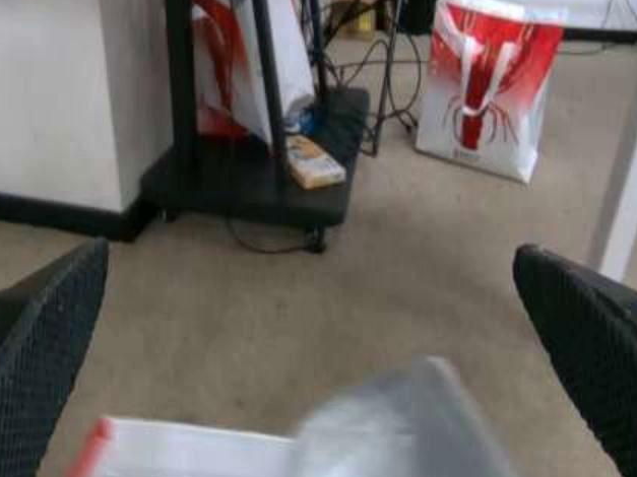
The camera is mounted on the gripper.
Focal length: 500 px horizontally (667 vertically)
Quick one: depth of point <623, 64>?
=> 88.7 inches
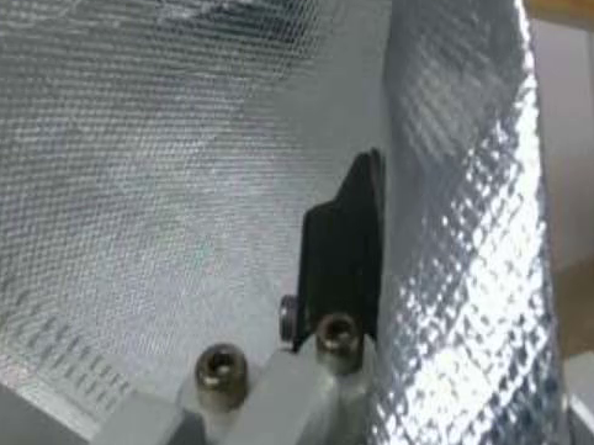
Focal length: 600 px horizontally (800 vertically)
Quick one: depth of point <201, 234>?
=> 6.7 inches
